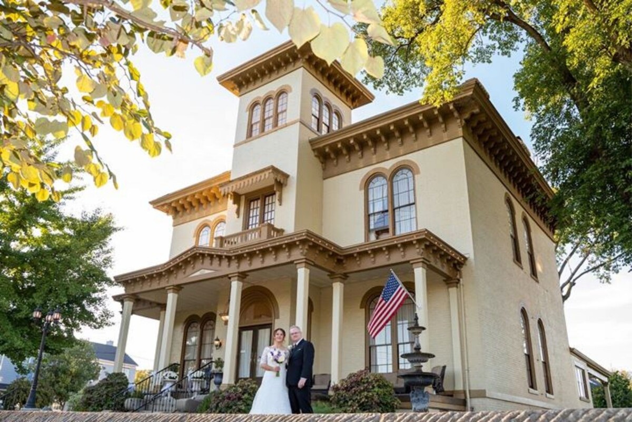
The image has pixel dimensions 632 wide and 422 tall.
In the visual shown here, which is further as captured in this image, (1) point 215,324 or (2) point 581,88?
(1) point 215,324

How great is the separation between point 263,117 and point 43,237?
9.79 m

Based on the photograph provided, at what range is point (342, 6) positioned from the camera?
1.96 metres

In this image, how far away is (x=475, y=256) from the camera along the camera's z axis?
15133mm

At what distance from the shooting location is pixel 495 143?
18141mm

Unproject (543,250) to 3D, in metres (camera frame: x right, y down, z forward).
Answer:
(9.92, 1.72, 22.36)

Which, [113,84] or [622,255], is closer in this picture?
[113,84]

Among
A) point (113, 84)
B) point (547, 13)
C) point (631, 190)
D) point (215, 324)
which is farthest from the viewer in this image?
point (215, 324)

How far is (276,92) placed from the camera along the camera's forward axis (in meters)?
20.5

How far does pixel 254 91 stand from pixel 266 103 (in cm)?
99

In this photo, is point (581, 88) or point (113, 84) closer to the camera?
point (113, 84)

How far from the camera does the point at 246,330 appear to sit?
1752cm

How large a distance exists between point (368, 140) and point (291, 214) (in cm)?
375

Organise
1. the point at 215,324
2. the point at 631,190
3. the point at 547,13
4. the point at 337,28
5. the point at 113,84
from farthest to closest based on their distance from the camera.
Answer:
1. the point at 215,324
2. the point at 547,13
3. the point at 631,190
4. the point at 113,84
5. the point at 337,28

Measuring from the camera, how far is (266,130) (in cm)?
2020

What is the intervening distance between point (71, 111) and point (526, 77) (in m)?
15.6

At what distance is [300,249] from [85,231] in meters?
11.9

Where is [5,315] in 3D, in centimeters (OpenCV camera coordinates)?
(-1117, 377, 1847)

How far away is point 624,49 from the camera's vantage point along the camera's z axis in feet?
42.9

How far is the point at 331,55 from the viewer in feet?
6.47

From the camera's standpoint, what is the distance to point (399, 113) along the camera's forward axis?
17.2 metres

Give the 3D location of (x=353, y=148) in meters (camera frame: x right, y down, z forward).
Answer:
(1.35, -2.26, 18.67)

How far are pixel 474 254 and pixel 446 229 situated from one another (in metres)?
1.21
